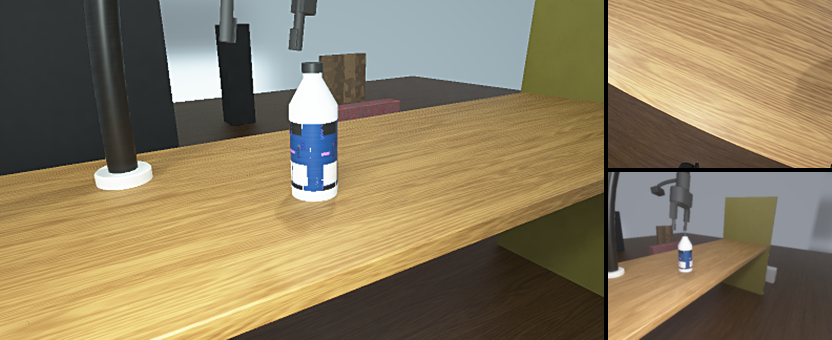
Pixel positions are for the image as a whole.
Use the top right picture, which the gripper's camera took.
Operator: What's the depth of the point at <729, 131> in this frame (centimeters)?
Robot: The point at <729, 131> sits about 40.7 cm away.
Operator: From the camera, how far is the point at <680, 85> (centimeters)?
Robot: Somewhere near 41.4 cm.
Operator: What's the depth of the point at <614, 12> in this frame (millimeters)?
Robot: Looks like 426 mm.
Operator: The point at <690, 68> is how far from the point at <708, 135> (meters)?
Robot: Roughly 0.783 m in a straight line.
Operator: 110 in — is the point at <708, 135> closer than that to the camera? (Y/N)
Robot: Y
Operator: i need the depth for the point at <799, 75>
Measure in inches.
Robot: 13.7 in from the camera.
